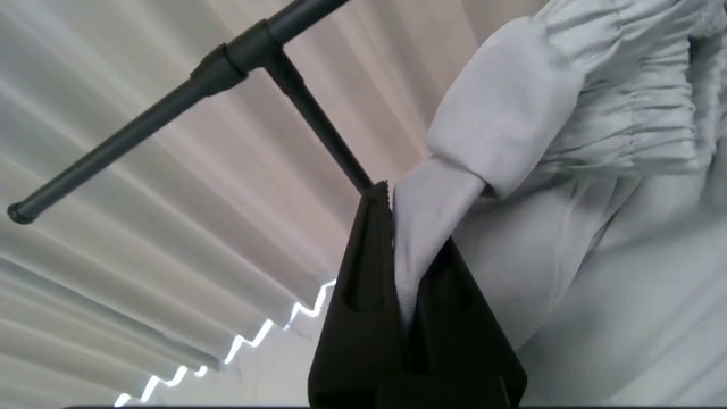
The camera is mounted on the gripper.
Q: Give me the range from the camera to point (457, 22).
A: approx. 3.3 feet
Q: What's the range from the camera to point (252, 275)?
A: approx. 4.9 feet
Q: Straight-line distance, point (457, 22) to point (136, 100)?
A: approx. 2.9 feet
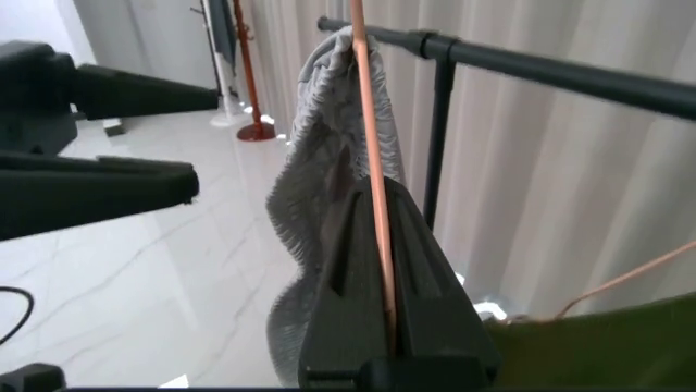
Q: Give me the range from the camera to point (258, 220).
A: approx. 6.8 feet
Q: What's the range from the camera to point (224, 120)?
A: approx. 11.6 feet
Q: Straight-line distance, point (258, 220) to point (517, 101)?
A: approx. 5.0 feet
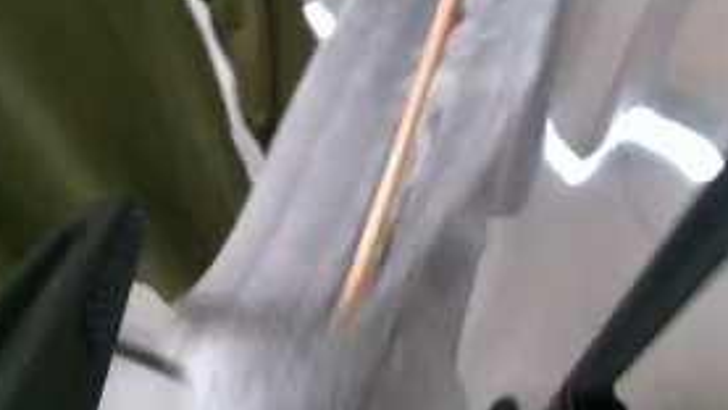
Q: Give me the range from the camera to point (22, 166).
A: approx. 1.8 feet
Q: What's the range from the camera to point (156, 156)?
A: approx. 1.9 feet
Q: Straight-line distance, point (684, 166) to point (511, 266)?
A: approx. 1.1 feet
